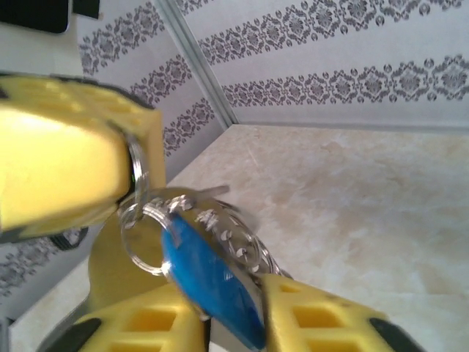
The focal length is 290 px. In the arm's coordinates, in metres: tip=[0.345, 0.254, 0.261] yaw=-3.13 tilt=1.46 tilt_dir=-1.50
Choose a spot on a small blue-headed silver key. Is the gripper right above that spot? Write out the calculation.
Small blue-headed silver key: pixel (209, 282)
Where the gripper would land: (236, 288)
Gap right in the picture ≈ 0.004 m
Gap up in the picture ≈ -0.015 m (as if seen from straight overhead; perspective puts the point's pixel above the landing spot)
Picture right, in the arm's axes = (cos(yaw), sin(yaw)) = (cos(-3.13), sin(-3.13)) = (-1.000, -0.012)
Picture up, in the arm's axes = (-sin(yaw), cos(yaw)) = (0.012, -1.000)
Move = gap right * picture right + gap up * picture up = 0.004 * (-1.000, -0.012) + (-0.015) * (0.012, -1.000) = (-0.004, 0.015) m
Target = tip + move = (0.345, 0.254) + (-0.004, 0.015) = (0.341, 0.269) m
Length of the move = sqrt((-0.004)^2 + 0.015^2) = 0.016 m
Lined up (within 0.02 m)? 0.016 < 0.02, so yes
